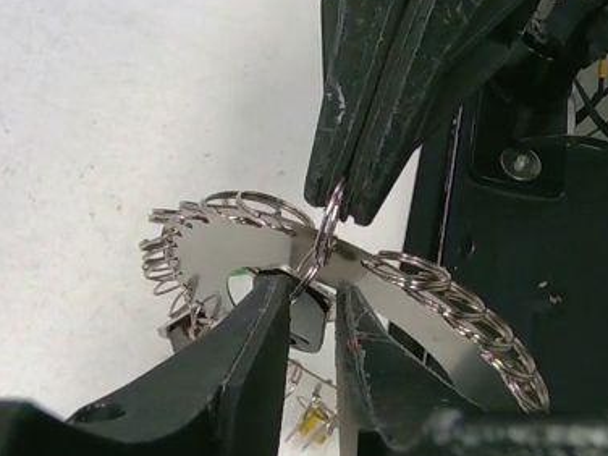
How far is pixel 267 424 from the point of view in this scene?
112 mm

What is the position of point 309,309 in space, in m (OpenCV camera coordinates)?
(0.002, 0.022, 0.176)

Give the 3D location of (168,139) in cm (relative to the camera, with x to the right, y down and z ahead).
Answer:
(-9.6, -6.3, 46.0)

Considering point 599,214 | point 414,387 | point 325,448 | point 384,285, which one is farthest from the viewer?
point 599,214

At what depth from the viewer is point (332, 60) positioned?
0.144 m

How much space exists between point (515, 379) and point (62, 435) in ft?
0.491

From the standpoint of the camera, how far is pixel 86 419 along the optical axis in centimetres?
7.2

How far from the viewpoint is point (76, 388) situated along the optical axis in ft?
1.222

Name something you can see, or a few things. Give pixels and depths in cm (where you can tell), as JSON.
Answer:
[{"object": "keyring", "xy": [451, 311]}, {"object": "yellow-headed key", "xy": [311, 427], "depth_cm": 36.5}]

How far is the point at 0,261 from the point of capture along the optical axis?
0.410 meters

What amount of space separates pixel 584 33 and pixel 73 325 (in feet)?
1.204

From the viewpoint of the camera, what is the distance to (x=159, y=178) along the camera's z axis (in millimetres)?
444

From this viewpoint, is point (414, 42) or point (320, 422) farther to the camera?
point (320, 422)

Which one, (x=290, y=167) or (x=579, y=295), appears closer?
(x=579, y=295)

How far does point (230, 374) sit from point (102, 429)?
0.083 ft

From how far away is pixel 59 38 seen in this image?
0.502 meters

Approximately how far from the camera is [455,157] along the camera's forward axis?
0.466 m

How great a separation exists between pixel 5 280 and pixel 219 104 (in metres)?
0.190
